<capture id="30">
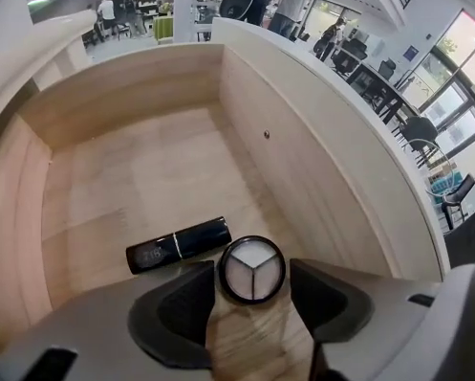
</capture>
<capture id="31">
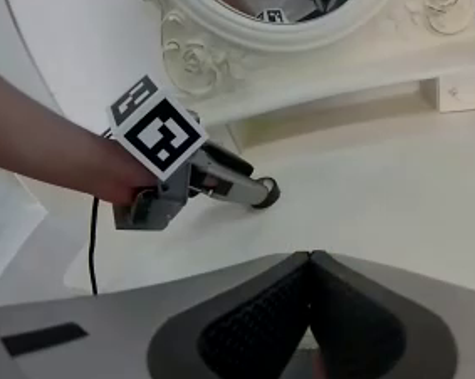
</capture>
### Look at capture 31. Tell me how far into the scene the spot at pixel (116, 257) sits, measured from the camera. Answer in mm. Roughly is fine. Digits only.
449

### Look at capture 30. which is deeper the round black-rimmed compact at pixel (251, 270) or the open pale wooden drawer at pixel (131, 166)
open pale wooden drawer

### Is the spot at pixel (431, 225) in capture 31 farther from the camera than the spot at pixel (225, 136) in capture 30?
Yes

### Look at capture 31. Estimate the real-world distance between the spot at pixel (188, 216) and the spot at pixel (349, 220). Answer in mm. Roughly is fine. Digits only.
259

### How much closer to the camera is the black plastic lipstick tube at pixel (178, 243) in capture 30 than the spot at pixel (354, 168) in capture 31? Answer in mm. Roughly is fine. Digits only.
244

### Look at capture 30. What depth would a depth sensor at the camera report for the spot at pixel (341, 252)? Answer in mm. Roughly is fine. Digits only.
76

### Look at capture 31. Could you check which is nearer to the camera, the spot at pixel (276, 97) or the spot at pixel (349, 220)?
spot at pixel (349, 220)

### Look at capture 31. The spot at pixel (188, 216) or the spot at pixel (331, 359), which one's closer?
spot at pixel (331, 359)

